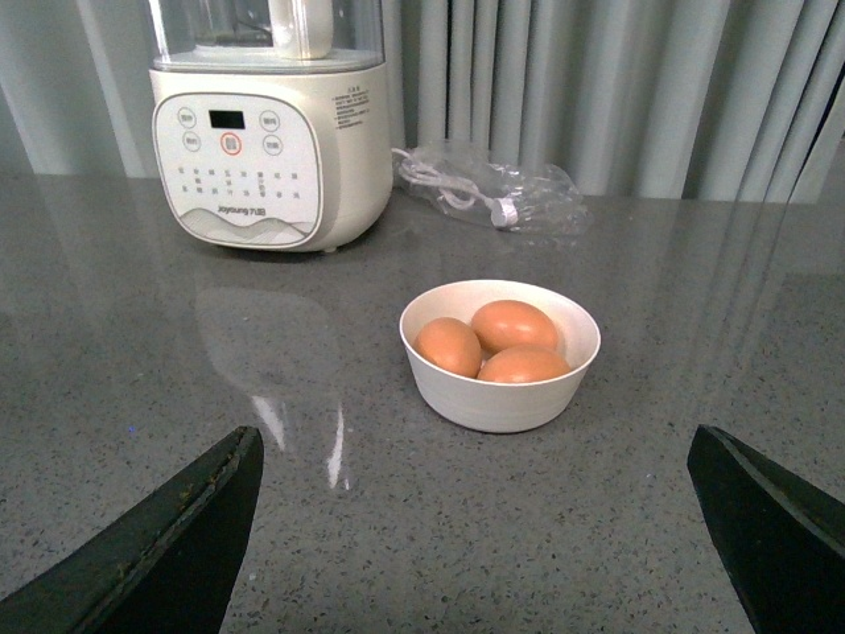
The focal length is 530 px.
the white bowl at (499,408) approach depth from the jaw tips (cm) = 14.3
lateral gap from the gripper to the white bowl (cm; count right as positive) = +3.2
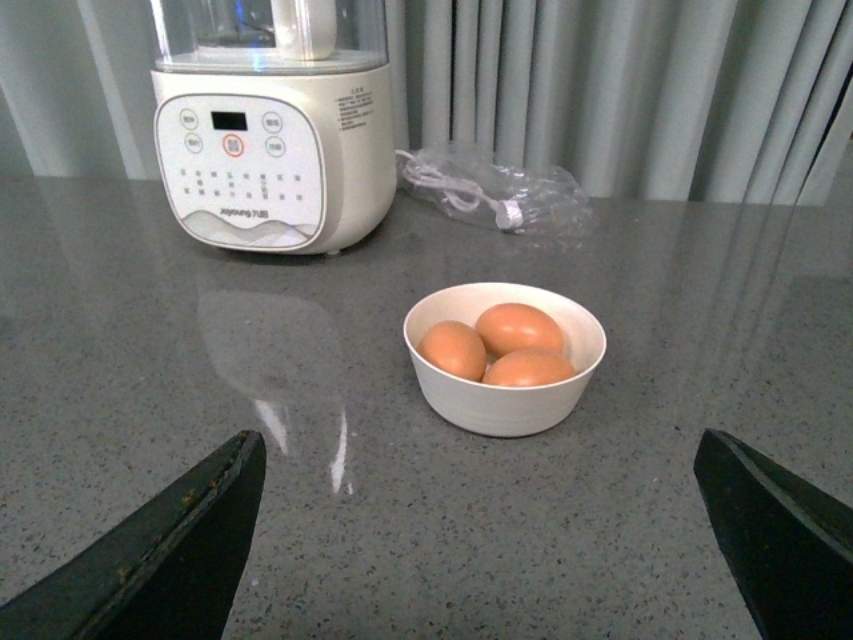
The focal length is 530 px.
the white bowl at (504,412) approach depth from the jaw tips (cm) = 14.4
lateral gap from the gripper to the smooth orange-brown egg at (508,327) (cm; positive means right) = +4.2
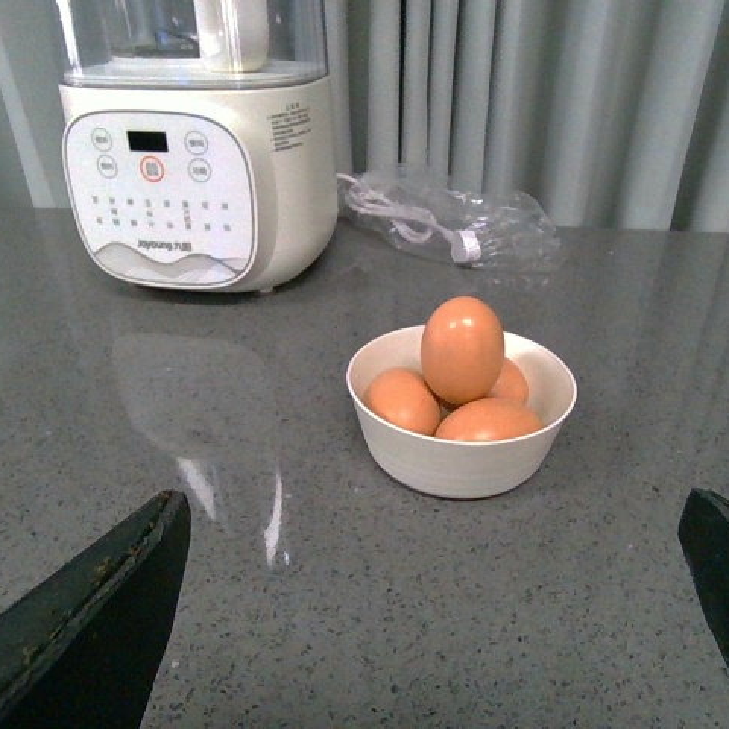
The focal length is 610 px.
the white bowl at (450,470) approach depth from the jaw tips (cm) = 14.6
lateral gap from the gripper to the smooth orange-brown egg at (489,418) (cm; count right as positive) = +4.6
